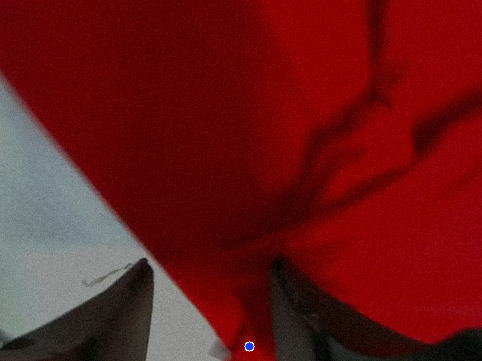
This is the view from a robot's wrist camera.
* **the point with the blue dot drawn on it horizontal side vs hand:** Right.
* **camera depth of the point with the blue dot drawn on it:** 7 inches.
